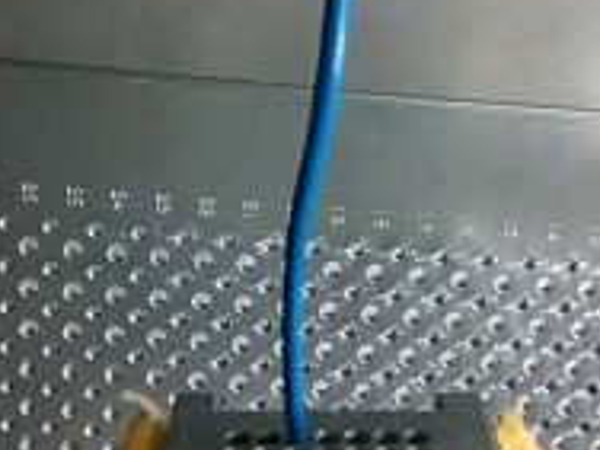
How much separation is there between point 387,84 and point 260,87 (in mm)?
56

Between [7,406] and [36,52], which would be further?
[7,406]

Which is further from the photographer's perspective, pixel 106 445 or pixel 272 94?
pixel 106 445

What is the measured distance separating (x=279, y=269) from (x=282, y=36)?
4.09 inches

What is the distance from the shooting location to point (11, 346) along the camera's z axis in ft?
1.502

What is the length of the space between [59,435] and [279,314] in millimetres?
125

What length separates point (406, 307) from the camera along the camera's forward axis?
1.476 ft

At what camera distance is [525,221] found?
0.441 metres

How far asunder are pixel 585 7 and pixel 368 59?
9.4 cm

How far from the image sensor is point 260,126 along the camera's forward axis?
43.2 centimetres

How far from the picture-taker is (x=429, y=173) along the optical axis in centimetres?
43.6

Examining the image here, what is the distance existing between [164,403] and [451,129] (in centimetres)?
18.7

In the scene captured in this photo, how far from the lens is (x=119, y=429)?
46.4cm

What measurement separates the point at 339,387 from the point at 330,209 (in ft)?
0.289

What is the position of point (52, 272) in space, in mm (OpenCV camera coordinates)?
(-115, 22, 449)

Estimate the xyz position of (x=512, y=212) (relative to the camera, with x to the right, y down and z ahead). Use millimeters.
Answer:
(97, -6, 440)

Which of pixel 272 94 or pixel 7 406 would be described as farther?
pixel 7 406

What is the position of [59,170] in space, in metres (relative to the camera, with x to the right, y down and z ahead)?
(-0.108, -0.024, 0.437)

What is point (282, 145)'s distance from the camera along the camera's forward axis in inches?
17.07

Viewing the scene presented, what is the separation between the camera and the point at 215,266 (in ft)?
1.464

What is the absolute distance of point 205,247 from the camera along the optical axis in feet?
1.458
